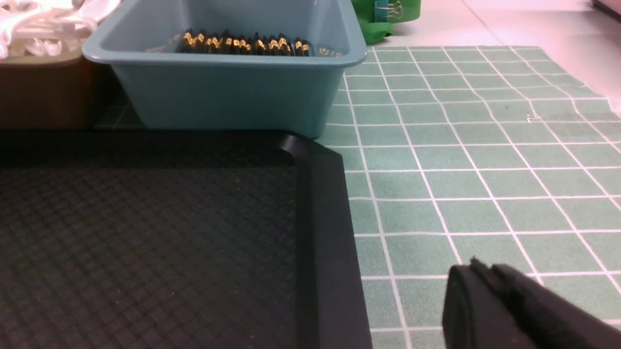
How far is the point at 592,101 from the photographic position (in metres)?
0.475

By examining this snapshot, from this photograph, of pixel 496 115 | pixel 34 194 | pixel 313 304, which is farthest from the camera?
pixel 496 115

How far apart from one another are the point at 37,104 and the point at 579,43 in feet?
2.123

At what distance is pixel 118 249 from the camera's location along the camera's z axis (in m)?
0.290

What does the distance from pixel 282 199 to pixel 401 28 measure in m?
0.407

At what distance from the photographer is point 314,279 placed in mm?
248

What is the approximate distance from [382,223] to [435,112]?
7.01 inches

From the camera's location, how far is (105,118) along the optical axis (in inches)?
16.50

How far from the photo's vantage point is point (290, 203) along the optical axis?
0.329 meters

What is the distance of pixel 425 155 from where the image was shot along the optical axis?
0.389 meters

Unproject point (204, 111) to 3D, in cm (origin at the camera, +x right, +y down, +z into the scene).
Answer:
(-9.6, -5.9, 36.7)

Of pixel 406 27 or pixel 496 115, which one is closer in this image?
pixel 496 115

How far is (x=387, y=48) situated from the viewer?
57.6 centimetres

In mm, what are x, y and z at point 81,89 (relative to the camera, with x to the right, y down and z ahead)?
(-200, -78, 372)

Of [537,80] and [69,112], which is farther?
[537,80]

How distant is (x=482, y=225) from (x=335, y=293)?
5.56 inches

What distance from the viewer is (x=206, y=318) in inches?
9.90

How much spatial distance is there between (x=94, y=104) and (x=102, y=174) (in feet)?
0.284

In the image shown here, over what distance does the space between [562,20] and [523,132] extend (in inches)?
14.74

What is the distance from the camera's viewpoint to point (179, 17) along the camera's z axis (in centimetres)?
53.3

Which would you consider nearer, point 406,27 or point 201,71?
point 201,71

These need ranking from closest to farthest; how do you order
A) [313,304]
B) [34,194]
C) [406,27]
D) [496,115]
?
[313,304] → [34,194] → [496,115] → [406,27]

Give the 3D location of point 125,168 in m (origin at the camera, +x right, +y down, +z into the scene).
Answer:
(-0.156, -0.011, 0.355)
